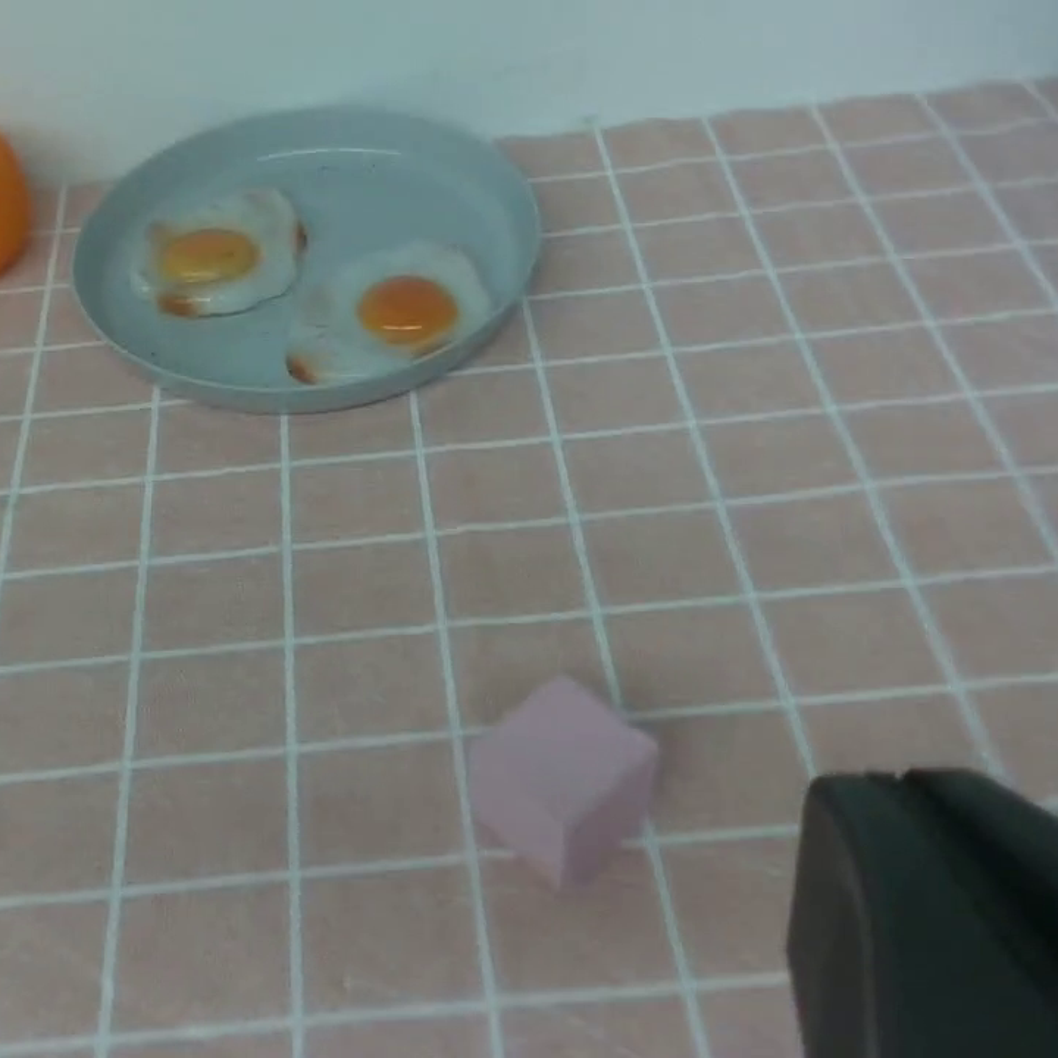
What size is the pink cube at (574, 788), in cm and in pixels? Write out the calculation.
Actual size ≈ 4.7 cm
Endpoints: (499, 723), (630, 837)
Size in the image = sqrt((630 - 499)^2 + (837 - 723)^2) = 174 px
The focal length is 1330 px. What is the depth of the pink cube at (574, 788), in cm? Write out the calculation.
Depth = focal length * actual size / size in the image = 1330 * 4.7 / 174 = 35.9 cm
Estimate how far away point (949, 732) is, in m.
0.373
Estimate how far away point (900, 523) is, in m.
0.428
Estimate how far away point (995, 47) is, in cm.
59.2
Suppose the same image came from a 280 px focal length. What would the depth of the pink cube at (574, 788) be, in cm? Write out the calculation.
Depth = focal length * actual size / size in the image = 280 * 4.7 / 174 = 7.6 cm
